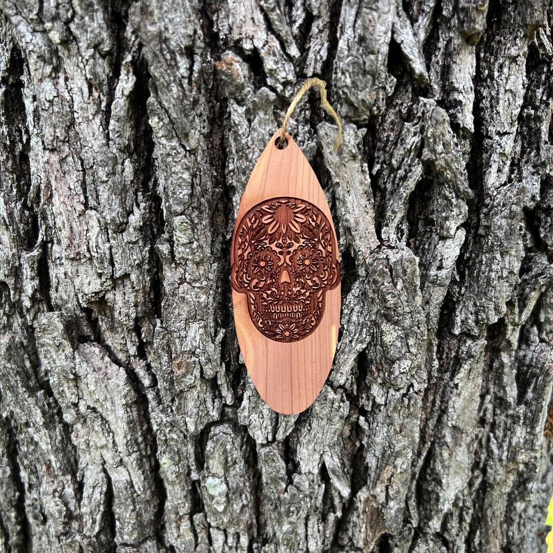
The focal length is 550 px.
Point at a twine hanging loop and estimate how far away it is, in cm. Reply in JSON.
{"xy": [323, 104], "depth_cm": 21.2}
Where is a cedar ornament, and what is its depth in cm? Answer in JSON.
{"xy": [286, 275], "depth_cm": 22.2}
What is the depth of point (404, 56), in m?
0.215
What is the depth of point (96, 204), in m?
0.223
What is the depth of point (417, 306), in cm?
22.9
